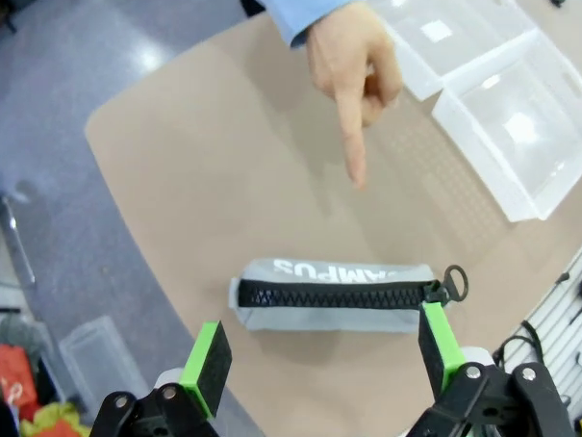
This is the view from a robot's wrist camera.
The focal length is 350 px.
Give the depth of the spot at pixel [41, 137] relative to the camera. In metres, please. Roughly is fine. about 1.40 m
Please report the distance between the lens and the pouch bag at [335, 295]. In metres, please. Roughly is fine. about 0.30 m
Please tell me the depth of the spot at pixel [406, 359] as seen from the camera. In metres, please. Roughly is fine. about 0.38 m
Could you check if the spot at pixel [387, 75] is closer to the camera than 0.43 m? yep
